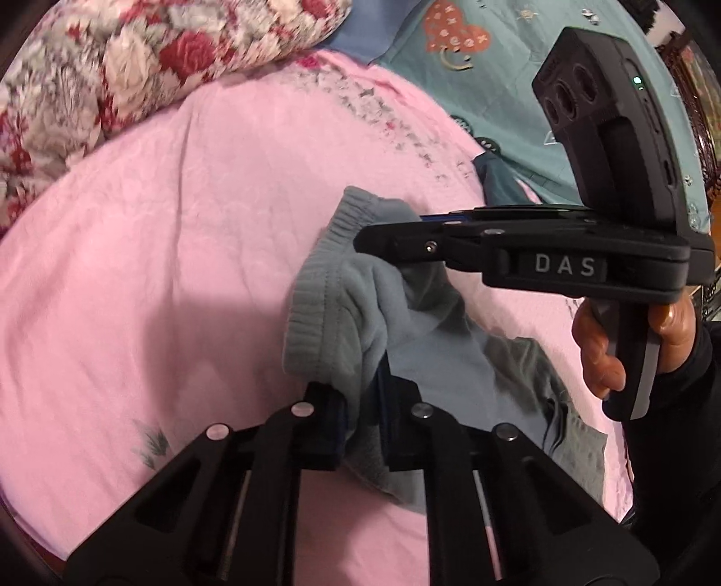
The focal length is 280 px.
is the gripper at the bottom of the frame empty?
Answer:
No, it's holding fabric.
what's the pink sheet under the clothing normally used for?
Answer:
It's normally used to cover a bed.
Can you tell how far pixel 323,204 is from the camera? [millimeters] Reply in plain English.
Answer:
Its depth is about 213 mm.
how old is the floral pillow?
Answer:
Can't tell its age from the photo.
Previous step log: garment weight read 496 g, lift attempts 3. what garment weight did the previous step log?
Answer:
The log gave the garment weight as 496 g.
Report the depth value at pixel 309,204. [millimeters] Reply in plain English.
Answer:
Depth: 204 mm.
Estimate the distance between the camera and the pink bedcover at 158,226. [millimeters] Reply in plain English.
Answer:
127 mm from the camera.
